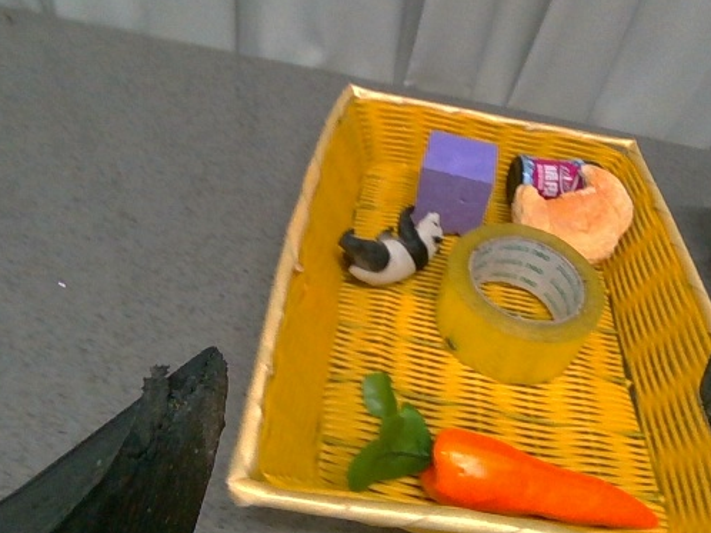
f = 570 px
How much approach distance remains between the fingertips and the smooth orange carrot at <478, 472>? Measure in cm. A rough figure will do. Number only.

13

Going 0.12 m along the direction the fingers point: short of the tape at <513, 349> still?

yes

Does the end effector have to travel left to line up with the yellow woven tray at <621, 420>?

no

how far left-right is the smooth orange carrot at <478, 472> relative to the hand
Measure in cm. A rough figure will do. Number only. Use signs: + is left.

-3

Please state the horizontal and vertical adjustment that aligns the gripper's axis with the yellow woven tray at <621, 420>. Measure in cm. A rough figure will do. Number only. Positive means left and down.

(-14, 22)

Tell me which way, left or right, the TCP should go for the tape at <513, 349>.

right

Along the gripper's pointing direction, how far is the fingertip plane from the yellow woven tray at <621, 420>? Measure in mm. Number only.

201

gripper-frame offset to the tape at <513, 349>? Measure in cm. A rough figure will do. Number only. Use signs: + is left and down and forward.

(-6, 16, 21)

